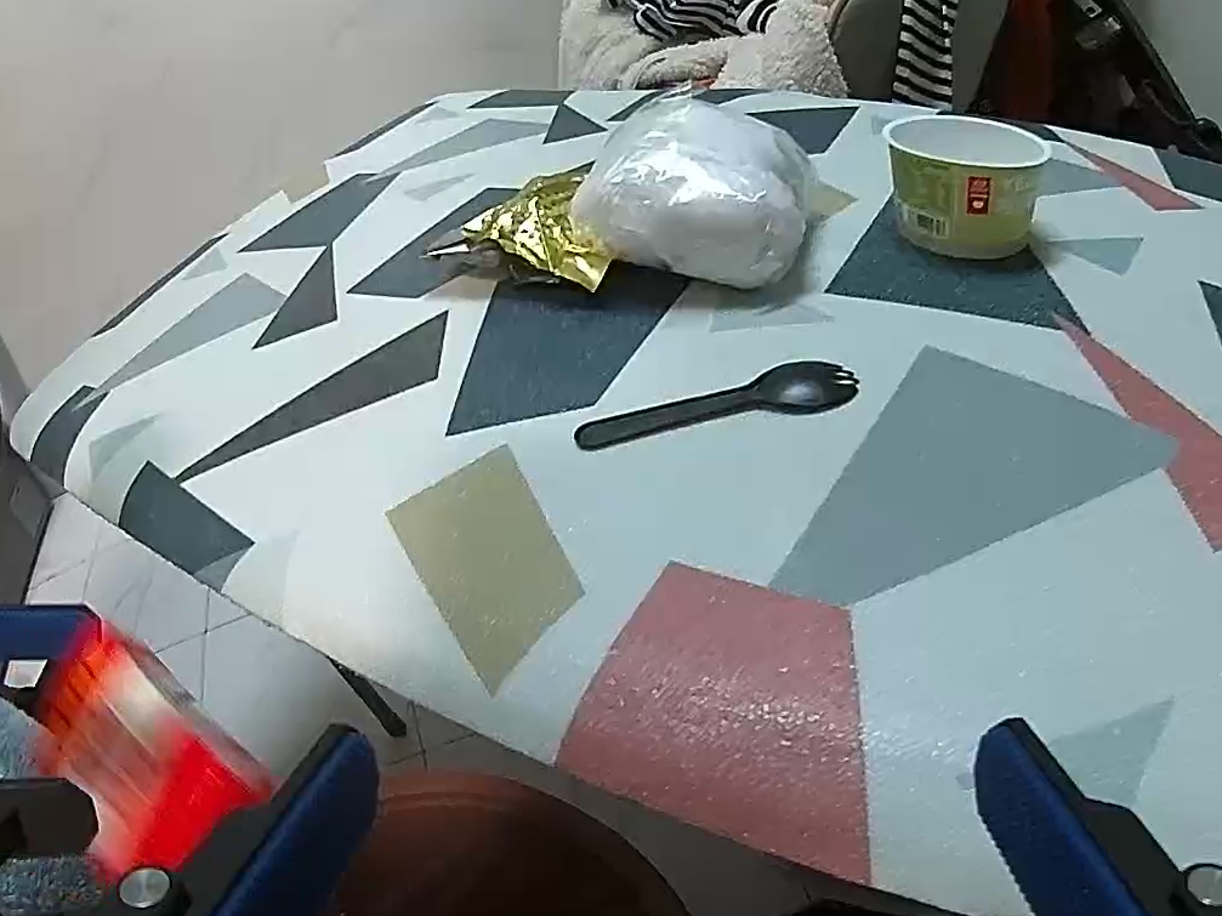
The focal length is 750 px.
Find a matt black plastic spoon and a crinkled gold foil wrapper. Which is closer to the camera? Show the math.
Matt black plastic spoon: at (716, 409), depth ≈ 26.4 cm
Crinkled gold foil wrapper: at (534, 233), depth ≈ 33.4 cm
Depths: 26.4 < 33.4
Closer to the camera: matt black plastic spoon
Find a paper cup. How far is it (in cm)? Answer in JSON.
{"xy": [965, 185], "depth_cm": 30.0}
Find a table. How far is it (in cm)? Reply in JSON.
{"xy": [983, 597], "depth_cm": 19.6}
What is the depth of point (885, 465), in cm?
23.7
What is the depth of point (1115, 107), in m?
0.90
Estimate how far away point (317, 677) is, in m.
0.81
